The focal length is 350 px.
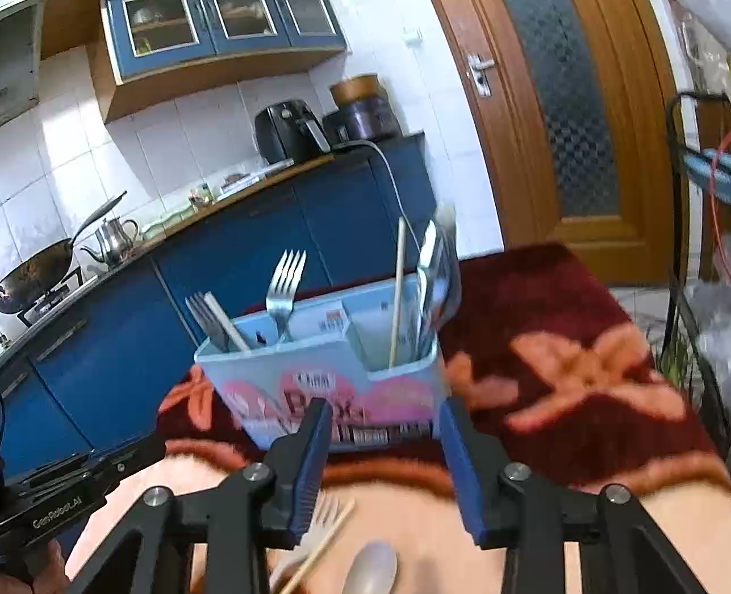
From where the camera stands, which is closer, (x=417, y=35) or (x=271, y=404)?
(x=271, y=404)

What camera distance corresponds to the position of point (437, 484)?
0.203m

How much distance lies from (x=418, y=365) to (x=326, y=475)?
11.4 cm

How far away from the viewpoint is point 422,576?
0.484ft

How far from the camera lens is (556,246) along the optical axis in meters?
0.452

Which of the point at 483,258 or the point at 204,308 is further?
the point at 483,258

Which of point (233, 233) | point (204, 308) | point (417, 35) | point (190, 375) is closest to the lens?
point (204, 308)

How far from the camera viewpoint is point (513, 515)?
62 millimetres

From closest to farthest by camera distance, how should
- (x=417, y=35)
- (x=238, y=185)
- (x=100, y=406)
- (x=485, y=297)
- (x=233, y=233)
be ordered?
(x=485, y=297) → (x=100, y=406) → (x=233, y=233) → (x=238, y=185) → (x=417, y=35)

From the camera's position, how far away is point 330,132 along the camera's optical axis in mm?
1409

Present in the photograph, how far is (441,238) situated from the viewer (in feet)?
0.733

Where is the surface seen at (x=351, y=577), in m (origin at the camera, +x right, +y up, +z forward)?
(-0.010, -0.161, 0.153)

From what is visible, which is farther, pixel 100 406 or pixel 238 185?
pixel 238 185

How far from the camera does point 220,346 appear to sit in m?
0.293

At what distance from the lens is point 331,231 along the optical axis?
1.111m

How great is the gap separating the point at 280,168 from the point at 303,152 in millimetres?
240

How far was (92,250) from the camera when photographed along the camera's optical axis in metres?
0.902

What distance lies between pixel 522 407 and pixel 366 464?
0.132 meters

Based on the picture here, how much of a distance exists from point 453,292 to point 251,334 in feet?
0.602

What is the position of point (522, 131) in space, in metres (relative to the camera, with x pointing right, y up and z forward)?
(0.584, 0.639, 1.119)

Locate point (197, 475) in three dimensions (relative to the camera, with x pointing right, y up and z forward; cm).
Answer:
(-16.5, -16.8, 27.6)

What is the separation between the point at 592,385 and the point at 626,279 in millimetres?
1288

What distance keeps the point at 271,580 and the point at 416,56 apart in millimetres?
1665
